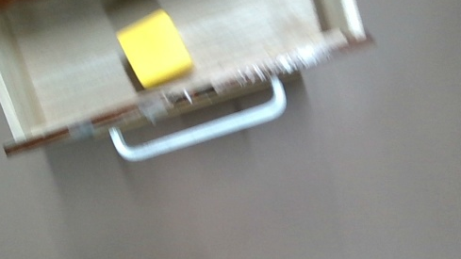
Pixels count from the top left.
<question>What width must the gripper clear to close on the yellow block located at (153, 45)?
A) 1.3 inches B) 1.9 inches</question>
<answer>B</answer>
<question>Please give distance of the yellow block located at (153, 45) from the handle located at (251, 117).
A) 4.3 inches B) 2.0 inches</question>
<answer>A</answer>
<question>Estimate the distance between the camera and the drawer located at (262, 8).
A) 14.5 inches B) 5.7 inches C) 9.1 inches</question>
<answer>A</answer>
